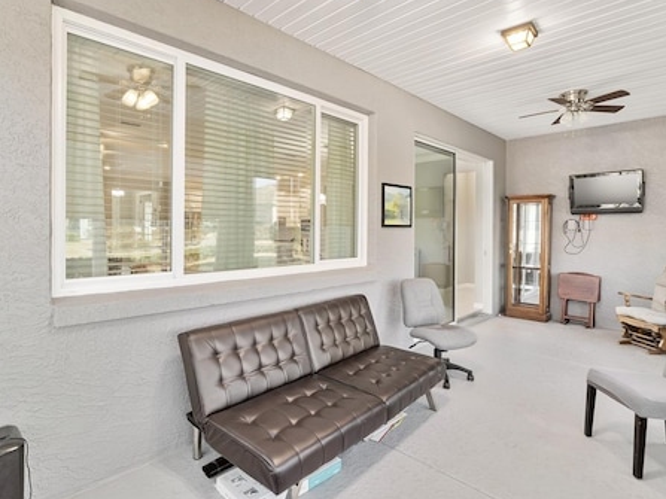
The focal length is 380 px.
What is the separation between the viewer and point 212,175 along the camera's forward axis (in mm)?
2533

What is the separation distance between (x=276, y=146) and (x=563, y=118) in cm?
342

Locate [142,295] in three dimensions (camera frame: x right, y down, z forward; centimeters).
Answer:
(-111, 26, 210)

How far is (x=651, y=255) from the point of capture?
5506 millimetres

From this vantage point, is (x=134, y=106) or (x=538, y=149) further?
(x=538, y=149)

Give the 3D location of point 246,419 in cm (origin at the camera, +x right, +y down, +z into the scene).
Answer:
(-47, 89, 202)

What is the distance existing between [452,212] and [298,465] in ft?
13.8

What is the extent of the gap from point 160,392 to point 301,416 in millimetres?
856

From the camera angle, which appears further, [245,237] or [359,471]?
[245,237]

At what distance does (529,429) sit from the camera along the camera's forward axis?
9.40ft

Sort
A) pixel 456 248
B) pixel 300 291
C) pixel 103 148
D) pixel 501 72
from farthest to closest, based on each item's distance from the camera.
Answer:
pixel 456 248, pixel 501 72, pixel 300 291, pixel 103 148

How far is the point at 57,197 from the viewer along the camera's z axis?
5.93 ft

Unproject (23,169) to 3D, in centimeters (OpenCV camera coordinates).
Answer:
(-146, -38, 162)

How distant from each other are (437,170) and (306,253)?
8.51 ft

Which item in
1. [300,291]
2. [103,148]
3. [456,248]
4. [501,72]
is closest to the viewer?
[103,148]

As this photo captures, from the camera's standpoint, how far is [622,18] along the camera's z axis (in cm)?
270

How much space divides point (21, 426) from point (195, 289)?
1.05 meters

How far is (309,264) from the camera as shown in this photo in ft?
10.9

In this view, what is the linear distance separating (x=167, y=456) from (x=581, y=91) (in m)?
4.98

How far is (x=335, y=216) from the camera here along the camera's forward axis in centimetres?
359

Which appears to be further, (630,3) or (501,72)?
(501,72)

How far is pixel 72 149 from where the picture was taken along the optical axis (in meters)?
1.89

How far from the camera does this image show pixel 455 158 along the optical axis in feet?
17.4
